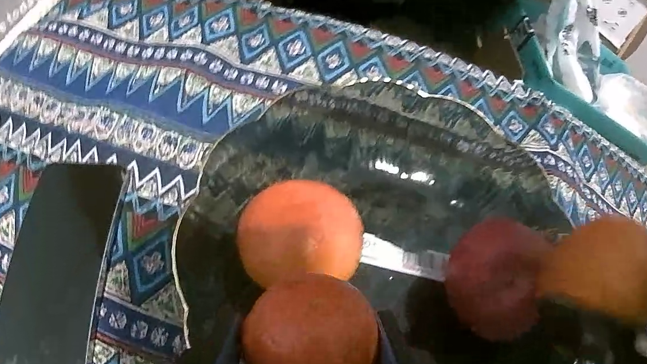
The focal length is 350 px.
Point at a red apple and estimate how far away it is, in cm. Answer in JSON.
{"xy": [492, 271], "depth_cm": 15.8}
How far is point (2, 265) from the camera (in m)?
0.17
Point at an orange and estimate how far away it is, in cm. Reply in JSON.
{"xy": [298, 227], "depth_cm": 16.6}
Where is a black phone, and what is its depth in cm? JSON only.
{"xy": [59, 263], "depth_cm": 17.9}
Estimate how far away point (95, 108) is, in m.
0.23
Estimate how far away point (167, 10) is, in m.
0.27
